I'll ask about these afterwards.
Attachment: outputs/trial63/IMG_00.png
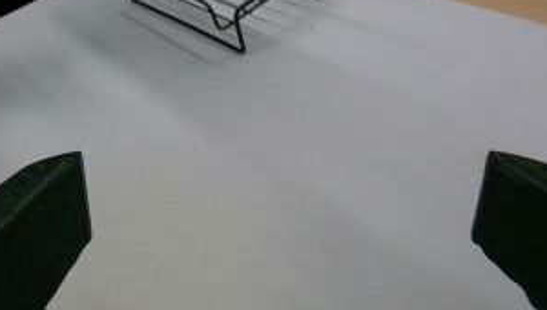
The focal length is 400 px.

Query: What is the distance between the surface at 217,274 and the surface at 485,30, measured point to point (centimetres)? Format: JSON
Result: {"estimate_cm": 28.1}
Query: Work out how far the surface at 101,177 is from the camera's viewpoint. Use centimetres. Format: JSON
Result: {"estimate_cm": 27.3}
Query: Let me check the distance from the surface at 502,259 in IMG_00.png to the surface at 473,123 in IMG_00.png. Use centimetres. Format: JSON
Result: {"estimate_cm": 19.8}
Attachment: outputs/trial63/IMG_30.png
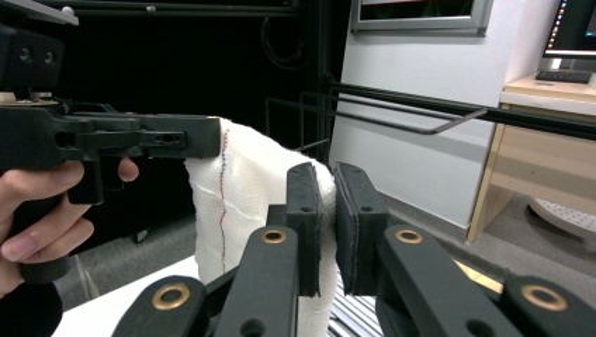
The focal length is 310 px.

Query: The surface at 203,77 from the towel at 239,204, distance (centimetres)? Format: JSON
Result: {"estimate_cm": 123.1}
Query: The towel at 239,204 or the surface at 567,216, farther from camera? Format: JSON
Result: {"estimate": "surface at 567,216"}
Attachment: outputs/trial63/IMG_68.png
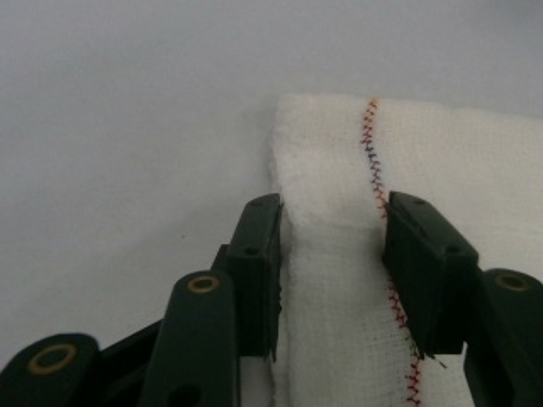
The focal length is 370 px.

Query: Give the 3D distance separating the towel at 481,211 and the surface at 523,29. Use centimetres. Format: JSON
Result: {"estimate_cm": 13.8}
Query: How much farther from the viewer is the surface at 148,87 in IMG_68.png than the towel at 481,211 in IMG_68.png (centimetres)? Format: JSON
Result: {"estimate_cm": 3.1}
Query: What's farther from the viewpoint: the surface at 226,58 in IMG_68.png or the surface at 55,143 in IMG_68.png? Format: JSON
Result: {"estimate": "surface at 226,58 in IMG_68.png"}
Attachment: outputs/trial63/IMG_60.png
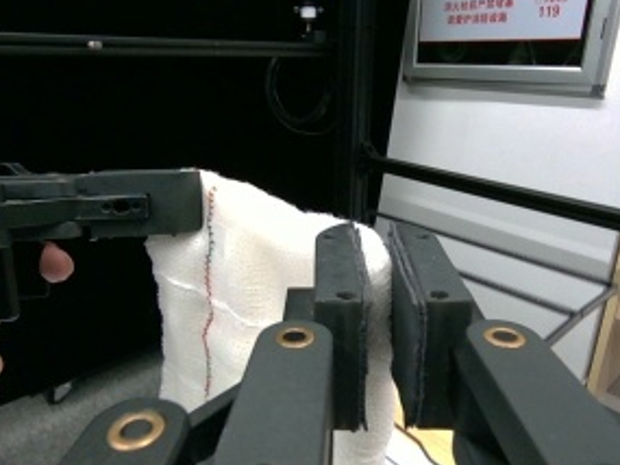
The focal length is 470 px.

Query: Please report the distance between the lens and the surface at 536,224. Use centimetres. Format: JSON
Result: {"estimate_cm": 136.2}
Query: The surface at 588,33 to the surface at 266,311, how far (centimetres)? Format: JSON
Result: {"estimate_cm": 128.9}
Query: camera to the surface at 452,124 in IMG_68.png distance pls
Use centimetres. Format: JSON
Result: {"estimate_cm": 11.2}
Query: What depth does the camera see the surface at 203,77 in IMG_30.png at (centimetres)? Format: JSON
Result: {"estimate_cm": 127.3}
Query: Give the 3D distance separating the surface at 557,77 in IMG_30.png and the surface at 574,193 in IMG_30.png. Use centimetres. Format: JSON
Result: {"estimate_cm": 44.9}
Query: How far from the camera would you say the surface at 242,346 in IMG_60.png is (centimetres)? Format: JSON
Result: {"estimate_cm": 17.2}
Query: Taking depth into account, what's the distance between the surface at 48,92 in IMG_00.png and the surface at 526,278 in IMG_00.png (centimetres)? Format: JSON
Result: {"estimate_cm": 38.0}
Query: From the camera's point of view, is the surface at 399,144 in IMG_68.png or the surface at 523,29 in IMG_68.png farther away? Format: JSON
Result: {"estimate": "surface at 523,29 in IMG_68.png"}
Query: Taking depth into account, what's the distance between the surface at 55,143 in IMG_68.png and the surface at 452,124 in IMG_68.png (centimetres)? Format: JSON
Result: {"estimate_cm": 12.3}
